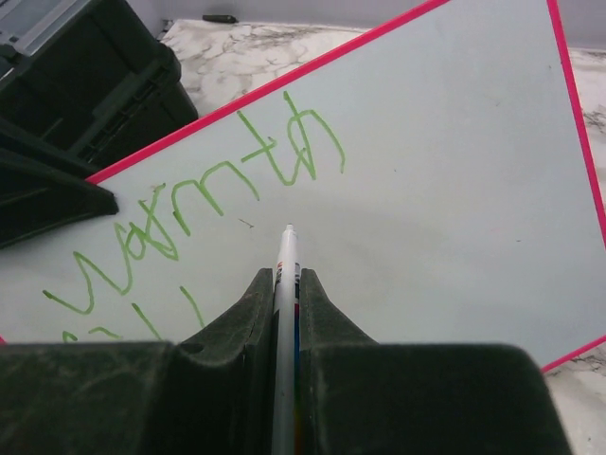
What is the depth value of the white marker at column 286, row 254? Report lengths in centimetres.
15.5 centimetres.

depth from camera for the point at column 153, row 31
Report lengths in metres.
0.739 metres.

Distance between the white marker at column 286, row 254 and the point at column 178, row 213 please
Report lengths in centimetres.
10.5 centimetres.

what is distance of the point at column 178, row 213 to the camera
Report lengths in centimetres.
23.0 centimetres.

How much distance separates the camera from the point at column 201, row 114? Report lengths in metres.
0.582 metres.

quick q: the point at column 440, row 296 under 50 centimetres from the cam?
Yep.

